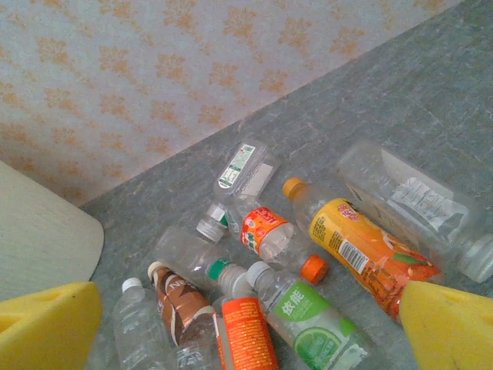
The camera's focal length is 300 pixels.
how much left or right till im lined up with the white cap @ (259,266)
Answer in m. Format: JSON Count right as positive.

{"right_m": 0.011}

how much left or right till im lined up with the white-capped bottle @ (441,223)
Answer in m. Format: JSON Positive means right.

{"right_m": 0.158}

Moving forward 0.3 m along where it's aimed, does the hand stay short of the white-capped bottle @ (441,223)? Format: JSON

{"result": false}

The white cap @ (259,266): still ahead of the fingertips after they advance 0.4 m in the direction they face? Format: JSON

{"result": false}

